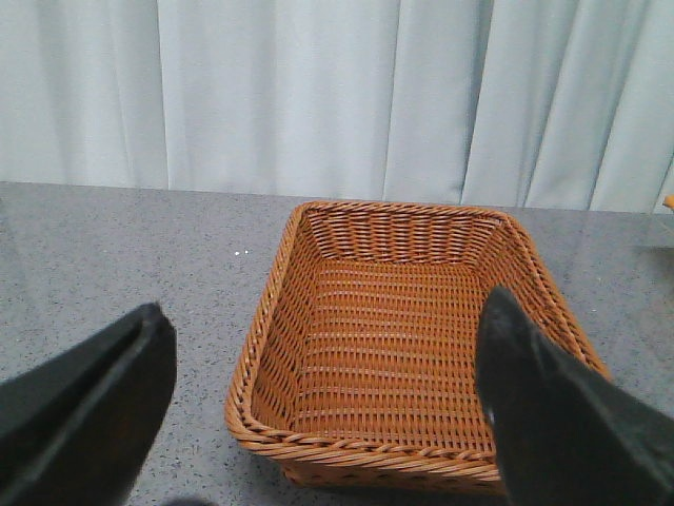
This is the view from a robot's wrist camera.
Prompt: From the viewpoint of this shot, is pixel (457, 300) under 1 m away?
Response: yes

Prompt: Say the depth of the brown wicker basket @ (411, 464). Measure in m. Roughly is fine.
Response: roughly 0.27 m

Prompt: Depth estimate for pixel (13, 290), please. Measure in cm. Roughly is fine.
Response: roughly 52 cm

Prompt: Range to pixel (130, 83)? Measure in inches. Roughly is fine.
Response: roughly 27 in

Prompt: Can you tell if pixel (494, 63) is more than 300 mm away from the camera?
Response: yes

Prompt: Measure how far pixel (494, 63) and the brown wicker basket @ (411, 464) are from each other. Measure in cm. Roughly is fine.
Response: roughly 53 cm

